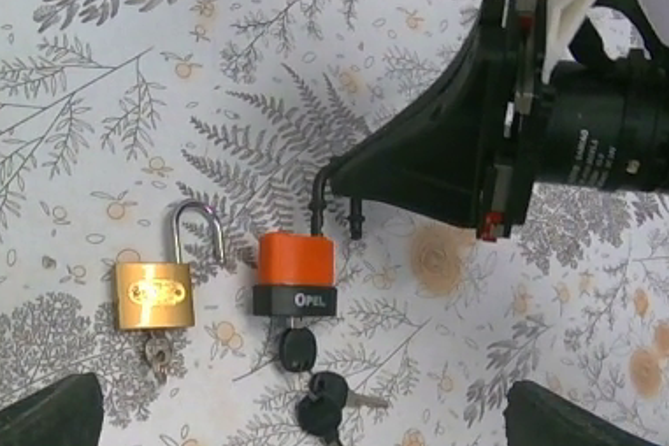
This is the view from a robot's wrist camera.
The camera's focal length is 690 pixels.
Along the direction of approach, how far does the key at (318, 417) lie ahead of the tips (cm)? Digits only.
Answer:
10.6
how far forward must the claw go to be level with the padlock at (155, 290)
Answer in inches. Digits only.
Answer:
5.1
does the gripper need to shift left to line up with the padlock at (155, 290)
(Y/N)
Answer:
Y
